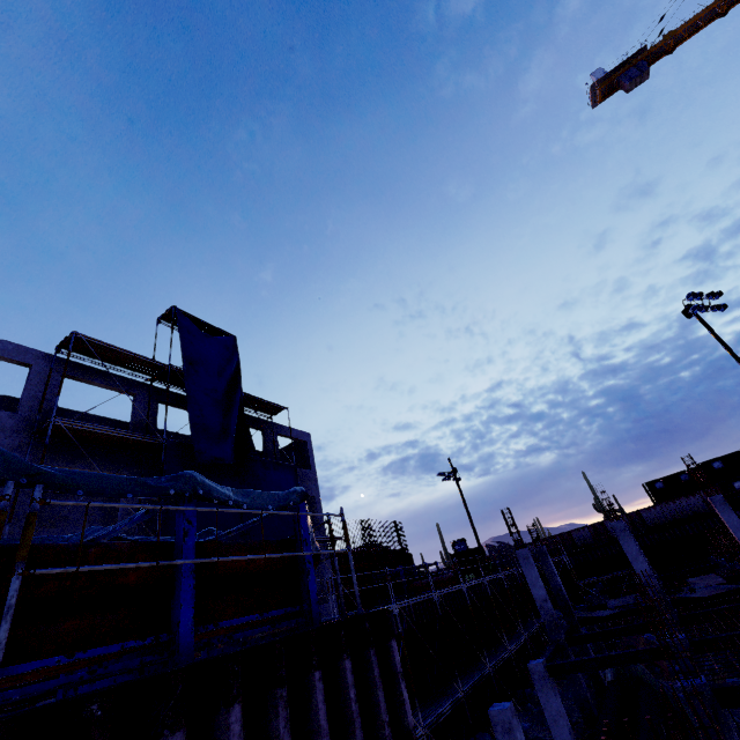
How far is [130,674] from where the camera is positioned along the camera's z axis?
373 centimetres

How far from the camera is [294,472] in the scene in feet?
71.1

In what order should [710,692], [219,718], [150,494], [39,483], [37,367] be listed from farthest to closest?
1. [37,367]
2. [710,692]
3. [150,494]
4. [39,483]
5. [219,718]

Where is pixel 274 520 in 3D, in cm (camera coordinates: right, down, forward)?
(-483, 765, 1875)

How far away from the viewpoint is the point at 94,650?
2992 millimetres

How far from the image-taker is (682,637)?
12.6 meters

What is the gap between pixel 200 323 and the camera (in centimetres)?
2175

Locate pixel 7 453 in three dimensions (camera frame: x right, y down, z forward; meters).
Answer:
(-3.00, 0.69, 3.06)

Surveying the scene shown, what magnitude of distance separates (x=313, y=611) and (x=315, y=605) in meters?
0.07

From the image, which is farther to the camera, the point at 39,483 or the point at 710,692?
the point at 710,692

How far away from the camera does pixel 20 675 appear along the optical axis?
113 inches

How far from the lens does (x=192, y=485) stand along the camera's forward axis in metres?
4.27

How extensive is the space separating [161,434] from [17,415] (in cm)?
897

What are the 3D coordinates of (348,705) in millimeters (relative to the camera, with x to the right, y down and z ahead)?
(-223, 3498, 3854)

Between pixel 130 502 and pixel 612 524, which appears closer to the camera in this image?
pixel 130 502

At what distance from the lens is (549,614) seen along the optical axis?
18.8m

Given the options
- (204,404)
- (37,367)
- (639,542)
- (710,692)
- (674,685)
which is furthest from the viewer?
(639,542)

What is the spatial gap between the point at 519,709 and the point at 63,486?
26519 millimetres

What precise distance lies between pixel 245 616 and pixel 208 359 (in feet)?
58.0

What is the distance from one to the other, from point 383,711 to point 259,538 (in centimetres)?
1496

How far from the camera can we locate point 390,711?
4414 millimetres

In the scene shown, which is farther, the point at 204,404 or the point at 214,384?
the point at 214,384

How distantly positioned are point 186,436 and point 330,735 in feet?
75.3
